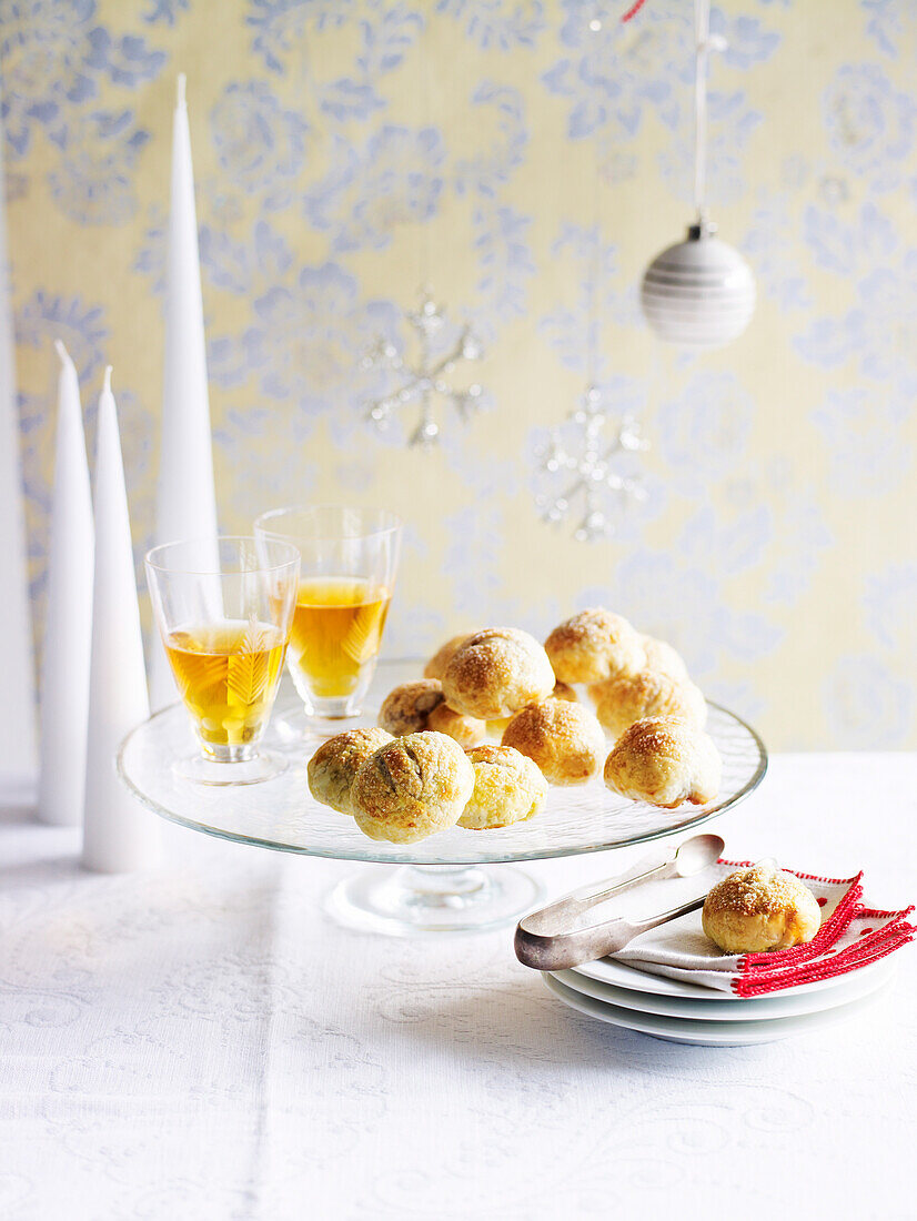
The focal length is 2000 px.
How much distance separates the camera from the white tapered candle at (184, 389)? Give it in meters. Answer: ~1.061 m
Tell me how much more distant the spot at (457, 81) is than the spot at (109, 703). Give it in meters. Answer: ~0.498 m
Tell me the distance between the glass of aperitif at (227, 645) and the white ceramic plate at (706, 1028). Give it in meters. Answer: ~0.291 m
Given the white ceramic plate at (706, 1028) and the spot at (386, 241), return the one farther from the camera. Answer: the spot at (386, 241)
